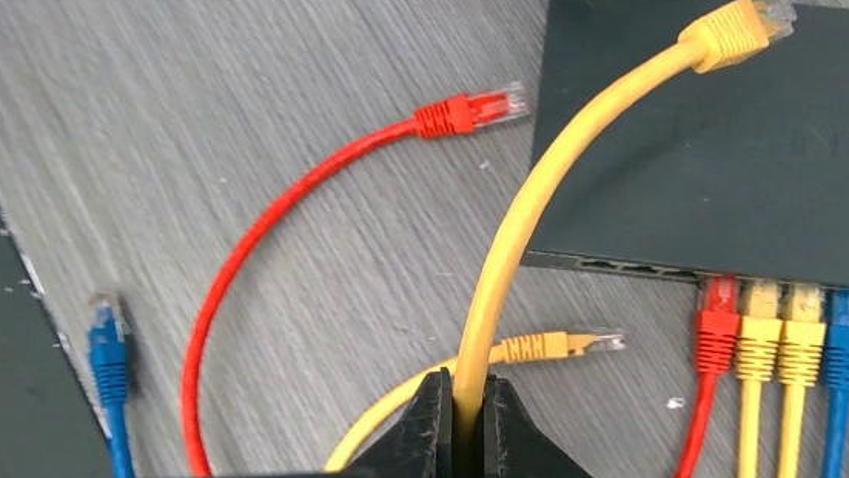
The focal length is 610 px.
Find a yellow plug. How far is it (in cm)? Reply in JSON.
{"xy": [748, 25], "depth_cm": 13.6}
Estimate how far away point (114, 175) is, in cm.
23.5
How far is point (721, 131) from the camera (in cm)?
20.4
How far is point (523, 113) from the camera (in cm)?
23.1
